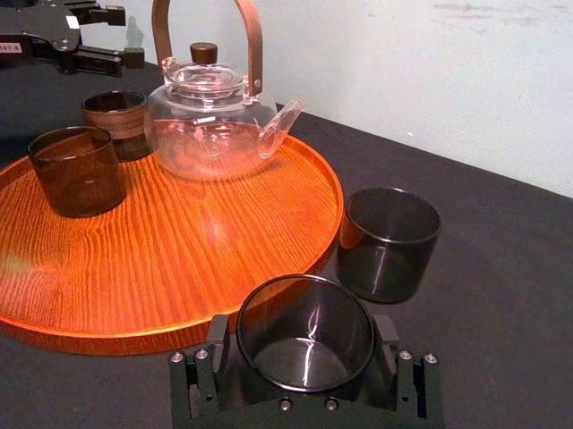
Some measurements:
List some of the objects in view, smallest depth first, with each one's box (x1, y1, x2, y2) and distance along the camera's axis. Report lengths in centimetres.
round wooden tray: [0, 136, 343, 355], 26.3 cm
glass teapot: [145, 0, 304, 180], 33.2 cm

